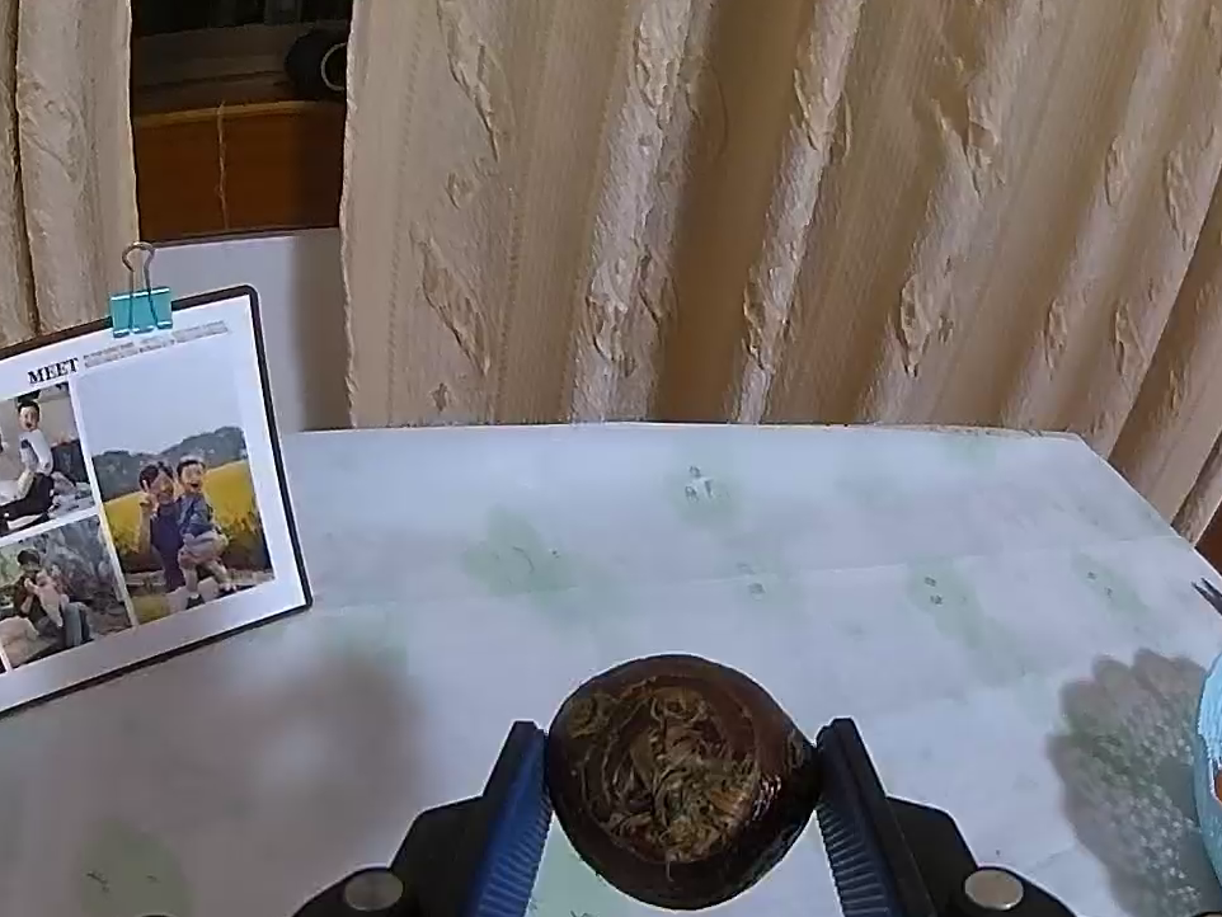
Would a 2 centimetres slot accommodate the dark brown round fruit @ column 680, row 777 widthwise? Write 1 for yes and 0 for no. 0
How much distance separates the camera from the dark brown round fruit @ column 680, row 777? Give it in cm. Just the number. 11
